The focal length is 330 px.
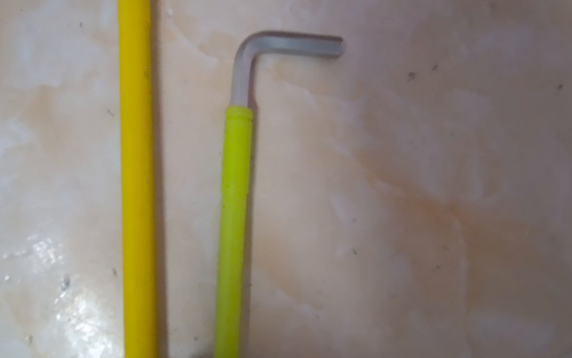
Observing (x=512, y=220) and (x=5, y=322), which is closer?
(x=5, y=322)

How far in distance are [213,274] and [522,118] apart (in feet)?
0.337

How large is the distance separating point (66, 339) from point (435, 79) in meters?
0.132

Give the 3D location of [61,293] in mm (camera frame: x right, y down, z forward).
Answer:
(-65, 31, 85)

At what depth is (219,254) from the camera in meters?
0.090

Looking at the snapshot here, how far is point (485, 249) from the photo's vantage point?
10.9 centimetres

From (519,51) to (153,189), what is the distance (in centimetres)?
11.7

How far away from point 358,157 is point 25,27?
10.7 centimetres

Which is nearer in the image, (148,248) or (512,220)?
(148,248)

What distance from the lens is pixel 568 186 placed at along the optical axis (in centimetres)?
11.6

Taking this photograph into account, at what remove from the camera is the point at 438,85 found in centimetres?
11.3

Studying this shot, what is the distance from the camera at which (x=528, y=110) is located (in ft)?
0.384

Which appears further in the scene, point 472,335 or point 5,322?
point 472,335

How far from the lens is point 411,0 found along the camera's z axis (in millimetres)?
115

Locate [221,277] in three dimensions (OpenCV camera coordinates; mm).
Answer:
(-18, 26, 88)

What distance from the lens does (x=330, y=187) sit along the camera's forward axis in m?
0.103

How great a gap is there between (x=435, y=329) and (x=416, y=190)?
3.8cm

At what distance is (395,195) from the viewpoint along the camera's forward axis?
0.348 feet

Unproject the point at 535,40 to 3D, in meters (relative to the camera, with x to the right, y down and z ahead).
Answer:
(0.074, -0.038, 0.120)

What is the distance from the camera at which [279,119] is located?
10.3 cm

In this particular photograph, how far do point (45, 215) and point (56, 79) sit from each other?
3.8cm
